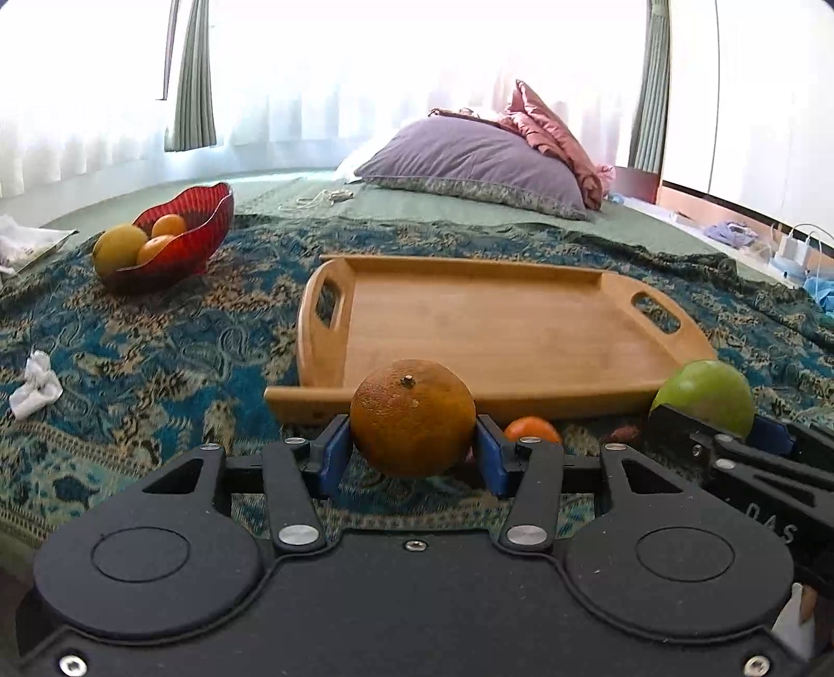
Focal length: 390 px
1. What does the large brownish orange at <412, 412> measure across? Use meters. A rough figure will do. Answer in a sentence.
From the image, the width of the large brownish orange at <412, 412> is estimated at 0.04 meters.
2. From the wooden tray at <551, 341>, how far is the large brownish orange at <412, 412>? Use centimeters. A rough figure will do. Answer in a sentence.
In the real scene, the wooden tray at <551, 341> and the large brownish orange at <412, 412> are separated by 23 centimeters, point to point.
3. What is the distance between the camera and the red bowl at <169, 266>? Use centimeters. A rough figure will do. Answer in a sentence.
Relative to the camera, the red bowl at <169, 266> sits at a depth of 36 centimeters.
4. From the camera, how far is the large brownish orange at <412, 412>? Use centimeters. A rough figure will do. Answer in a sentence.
Looking through the camera, the large brownish orange at <412, 412> is about 13 centimeters away.
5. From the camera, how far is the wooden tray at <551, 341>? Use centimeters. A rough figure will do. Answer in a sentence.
Relative to the camera, the wooden tray at <551, 341> sits at a depth of 32 centimeters.
